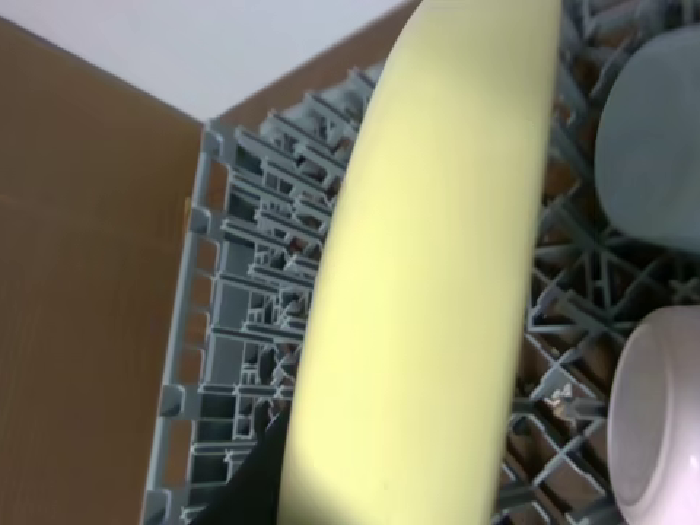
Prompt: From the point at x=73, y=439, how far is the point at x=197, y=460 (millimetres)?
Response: 187

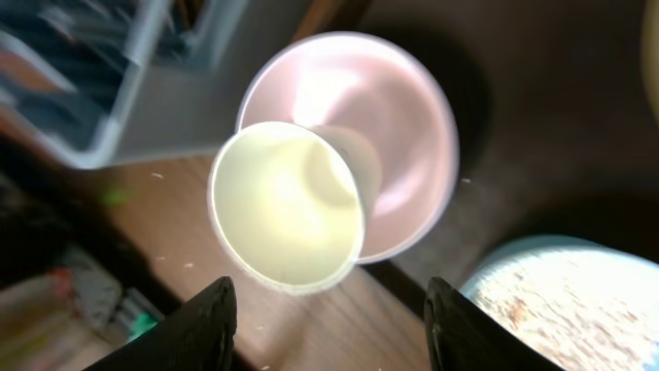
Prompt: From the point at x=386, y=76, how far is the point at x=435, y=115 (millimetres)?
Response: 35

